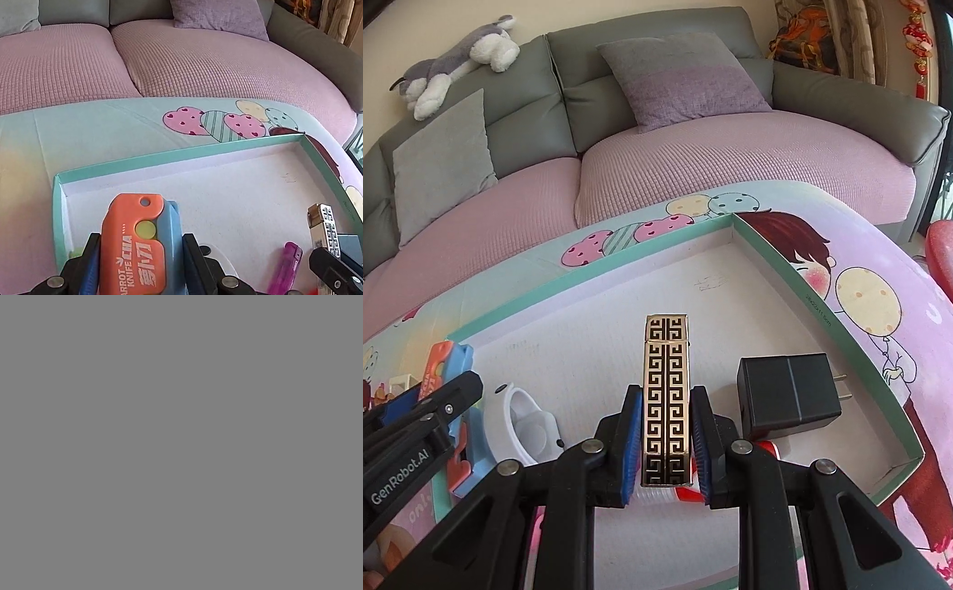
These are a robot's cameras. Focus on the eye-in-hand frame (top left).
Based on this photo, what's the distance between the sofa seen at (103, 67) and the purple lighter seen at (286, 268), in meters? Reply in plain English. distance from the sofa seen at (103, 67) to the purple lighter seen at (286, 268) is roughly 0.415 meters
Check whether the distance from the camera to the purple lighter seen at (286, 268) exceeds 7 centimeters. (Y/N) Y
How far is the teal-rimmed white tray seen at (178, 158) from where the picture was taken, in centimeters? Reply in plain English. The depth of the teal-rimmed white tray seen at (178, 158) is 20.4 centimeters.
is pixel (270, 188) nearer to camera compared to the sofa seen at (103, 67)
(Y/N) Y
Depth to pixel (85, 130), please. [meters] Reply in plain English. Looking through the camera, pixel (85, 130) is about 0.238 meters away.
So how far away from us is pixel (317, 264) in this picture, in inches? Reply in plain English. The distance from the camera to pixel (317, 264) is 5.0 inches.
